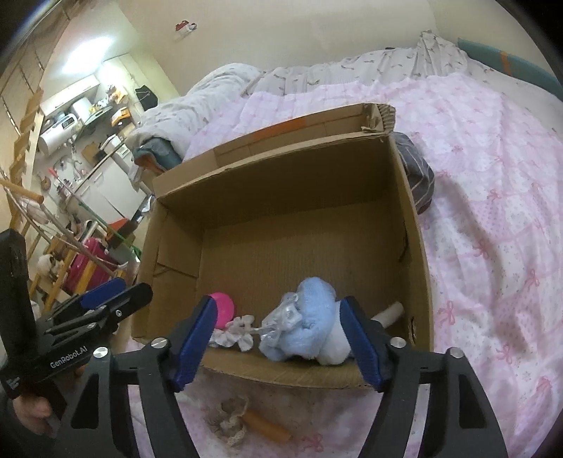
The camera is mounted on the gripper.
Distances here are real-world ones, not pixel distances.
> distance from point (316, 86) to point (334, 370)? No need to be exact. Tell me briefly.
I get 93 centimetres.
> Depth to point (181, 142), please. No need to be exact. Tell me briefly.
It's about 52 centimetres away.
> Depth of point (455, 218) from the viewer? No need to be exact. Tell me briefly.
I'd estimate 21 centimetres.
> Which object lies further away from the lens, point (334, 370) or point (193, 286)? Tell me briefly.
That's point (193, 286).
> how far away is point (447, 198) from the camera in this shot
No need to be exact. Tell me briefly.
I'd estimate 23 centimetres.
> So how far away from us is point (316, 86) in this picture? No need to be exact. Tell me briefly.
It's about 70 centimetres away.
> Camera-to-point (431, 160) range? No need to be exact. Tell me briefly.
27 centimetres from the camera.
